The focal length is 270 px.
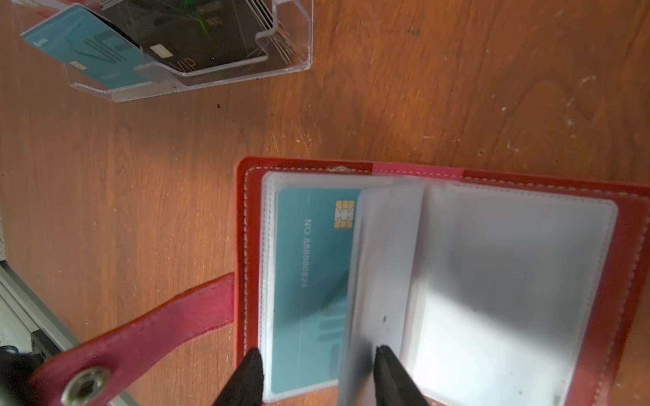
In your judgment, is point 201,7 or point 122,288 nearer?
point 201,7

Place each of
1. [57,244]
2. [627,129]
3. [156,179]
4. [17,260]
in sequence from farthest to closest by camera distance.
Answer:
[17,260]
[57,244]
[156,179]
[627,129]

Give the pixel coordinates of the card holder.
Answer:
(638, 266)

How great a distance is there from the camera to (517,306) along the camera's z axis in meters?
0.105

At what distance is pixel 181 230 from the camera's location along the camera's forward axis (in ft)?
0.691

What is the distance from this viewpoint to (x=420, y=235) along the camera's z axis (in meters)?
0.118

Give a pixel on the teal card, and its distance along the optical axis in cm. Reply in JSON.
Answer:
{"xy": [307, 286], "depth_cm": 9.9}

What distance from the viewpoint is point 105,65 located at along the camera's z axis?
187mm

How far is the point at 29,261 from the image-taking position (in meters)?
0.388

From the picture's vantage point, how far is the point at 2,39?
335 mm

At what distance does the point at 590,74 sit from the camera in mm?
97

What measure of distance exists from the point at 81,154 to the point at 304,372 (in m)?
0.317

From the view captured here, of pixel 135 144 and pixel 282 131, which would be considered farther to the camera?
pixel 135 144

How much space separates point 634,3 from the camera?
0.091 meters

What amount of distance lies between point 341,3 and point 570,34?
9.3 cm

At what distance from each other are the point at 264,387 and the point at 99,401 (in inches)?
2.35

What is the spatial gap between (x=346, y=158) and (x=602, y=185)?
9.8 centimetres

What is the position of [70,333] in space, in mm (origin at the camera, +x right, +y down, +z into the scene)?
(-342, 164, 345)

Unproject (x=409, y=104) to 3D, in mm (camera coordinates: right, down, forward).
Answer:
(38, -42, 124)
